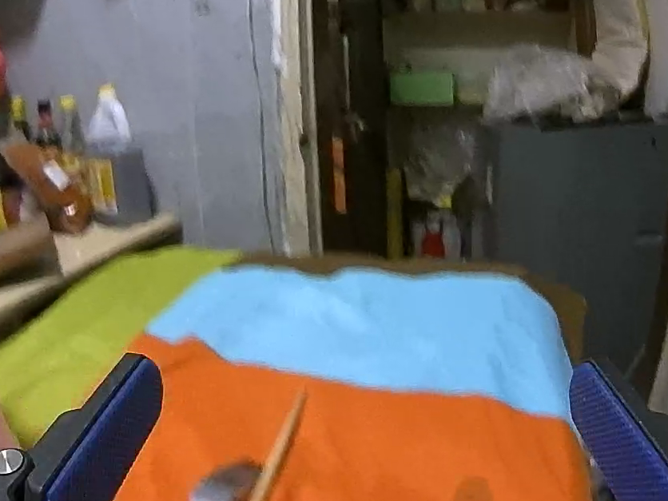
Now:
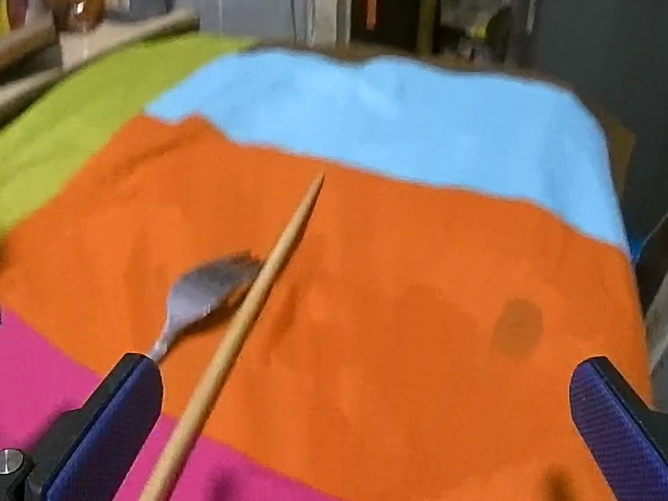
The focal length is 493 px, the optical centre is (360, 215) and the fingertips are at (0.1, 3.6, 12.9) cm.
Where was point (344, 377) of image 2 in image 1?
out of view
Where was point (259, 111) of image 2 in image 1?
[247, 332]
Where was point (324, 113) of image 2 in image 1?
[302, 331]
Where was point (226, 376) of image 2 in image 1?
out of view
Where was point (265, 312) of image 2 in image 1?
out of view
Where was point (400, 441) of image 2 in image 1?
out of view
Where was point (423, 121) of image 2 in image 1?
[387, 331]
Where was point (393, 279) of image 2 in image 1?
[369, 471]
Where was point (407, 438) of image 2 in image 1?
out of view
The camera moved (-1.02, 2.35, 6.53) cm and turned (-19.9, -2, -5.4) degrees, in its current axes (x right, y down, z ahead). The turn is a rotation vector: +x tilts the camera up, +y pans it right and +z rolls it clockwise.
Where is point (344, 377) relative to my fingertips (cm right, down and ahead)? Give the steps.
Match in image 1: out of view, so can't triangulate
Depth by eye ≈ 18.4 cm
Right of the camera ≈ -0.6 cm
Down from the camera ≈ 6.3 cm
From the fingertips = (right, down, depth) − fingertips = (-0.6, 6.3, 18.4) − (0.1, 3.6, 12.9) = (-0.7, 2.7, 5.5) cm
Between the fingers? no
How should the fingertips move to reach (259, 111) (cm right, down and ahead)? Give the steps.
Match in image 1: (247, 332)
Lens distortion: too large to triangulate
Depth by eye ≈ 36.0 cm
Right of the camera ≈ -7.6 cm
Down from the camera ≈ -7.8 cm
From the fingertips = (right, down, depth) − fingertips = (-7.6, -7.8, 36.0) − (0.1, 3.6, 12.9) = (-7.7, -11.4, 23.1) cm
Between the fingers? no
